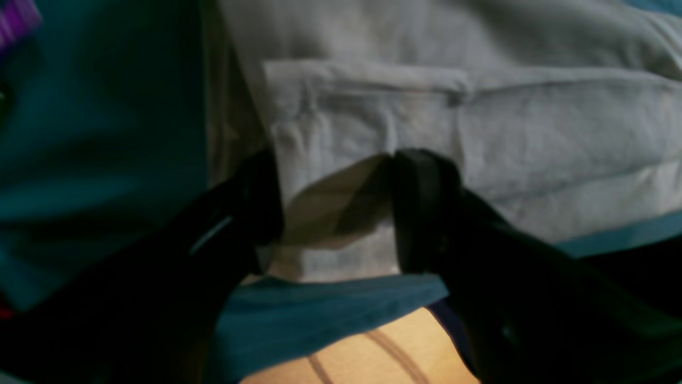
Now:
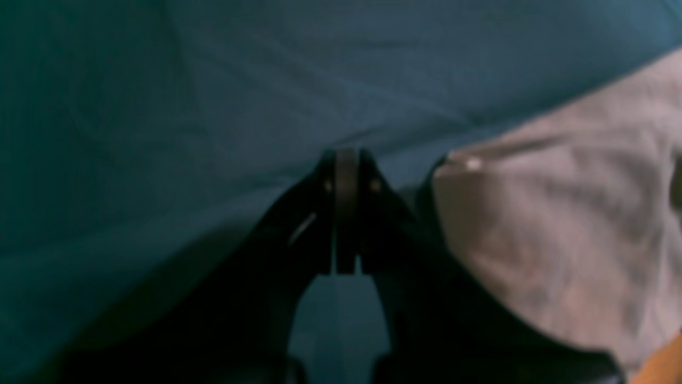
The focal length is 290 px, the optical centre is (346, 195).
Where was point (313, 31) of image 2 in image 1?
out of view
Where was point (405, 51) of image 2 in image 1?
out of view
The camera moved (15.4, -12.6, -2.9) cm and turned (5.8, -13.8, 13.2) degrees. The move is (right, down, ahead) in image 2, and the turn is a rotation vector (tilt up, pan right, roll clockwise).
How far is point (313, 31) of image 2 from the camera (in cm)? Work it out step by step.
In image 1: out of view, so can't triangulate
Depth ≈ 14.7 cm
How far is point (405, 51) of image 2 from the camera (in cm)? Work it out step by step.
In image 1: out of view, so can't triangulate
Depth ≈ 15.1 cm
